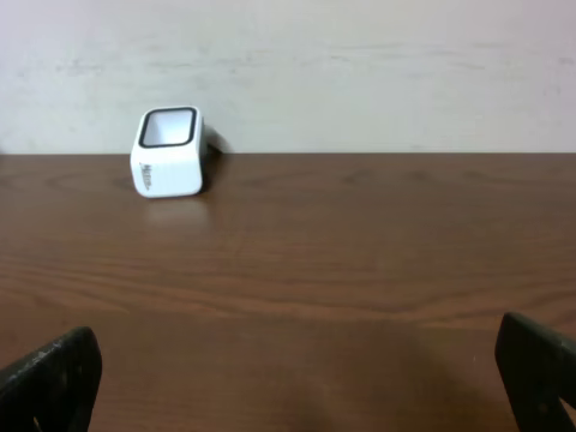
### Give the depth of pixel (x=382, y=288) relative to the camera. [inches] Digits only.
13.4

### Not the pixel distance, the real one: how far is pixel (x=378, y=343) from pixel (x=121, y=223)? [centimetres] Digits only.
32.8

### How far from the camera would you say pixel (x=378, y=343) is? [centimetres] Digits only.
29.0

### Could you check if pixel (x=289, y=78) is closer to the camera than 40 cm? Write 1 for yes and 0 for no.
0

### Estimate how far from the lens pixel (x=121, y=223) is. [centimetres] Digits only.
46.2

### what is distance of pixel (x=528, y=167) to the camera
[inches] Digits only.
20.3

